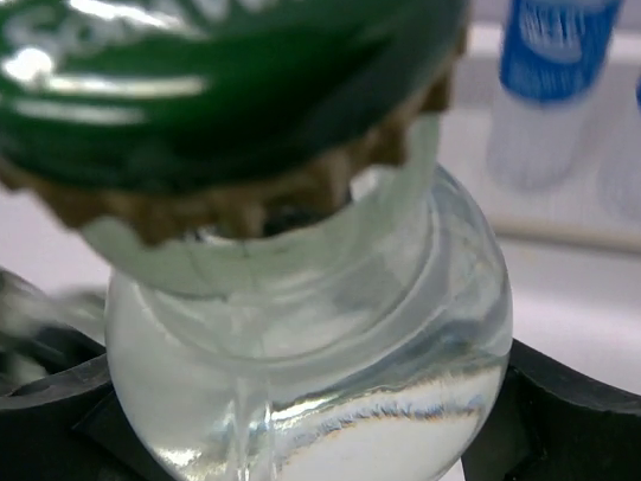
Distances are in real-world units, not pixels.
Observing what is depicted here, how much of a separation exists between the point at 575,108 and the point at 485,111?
132 millimetres

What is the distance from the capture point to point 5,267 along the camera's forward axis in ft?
1.76

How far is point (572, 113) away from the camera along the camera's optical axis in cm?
29.7

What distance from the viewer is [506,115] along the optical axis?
32.3cm

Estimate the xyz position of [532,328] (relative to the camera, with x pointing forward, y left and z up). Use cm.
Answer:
(37.2, -17.5, -7.3)

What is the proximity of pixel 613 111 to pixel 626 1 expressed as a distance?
20.4cm

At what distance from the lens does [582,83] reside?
0.910ft

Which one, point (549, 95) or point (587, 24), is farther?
point (549, 95)

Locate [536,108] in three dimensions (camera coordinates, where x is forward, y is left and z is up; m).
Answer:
(0.298, -0.142, 0.087)

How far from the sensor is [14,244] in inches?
21.75

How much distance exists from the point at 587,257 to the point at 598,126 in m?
0.11

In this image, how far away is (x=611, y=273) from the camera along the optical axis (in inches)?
15.00

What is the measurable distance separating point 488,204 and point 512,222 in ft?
0.08

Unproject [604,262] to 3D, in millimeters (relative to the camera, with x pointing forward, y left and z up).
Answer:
(387, -248, -19)

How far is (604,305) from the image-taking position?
36.9 cm

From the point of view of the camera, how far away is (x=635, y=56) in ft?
1.60

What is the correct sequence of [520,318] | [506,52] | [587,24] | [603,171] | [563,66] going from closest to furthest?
[587,24] < [563,66] < [506,52] < [603,171] < [520,318]

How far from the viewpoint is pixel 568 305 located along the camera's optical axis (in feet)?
1.23

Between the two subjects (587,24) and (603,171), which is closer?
(587,24)

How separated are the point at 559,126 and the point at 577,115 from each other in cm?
1.3

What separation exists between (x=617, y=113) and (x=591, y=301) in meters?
0.17

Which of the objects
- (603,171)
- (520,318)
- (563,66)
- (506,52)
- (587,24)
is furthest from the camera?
(520,318)

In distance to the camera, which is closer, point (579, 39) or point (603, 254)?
point (579, 39)
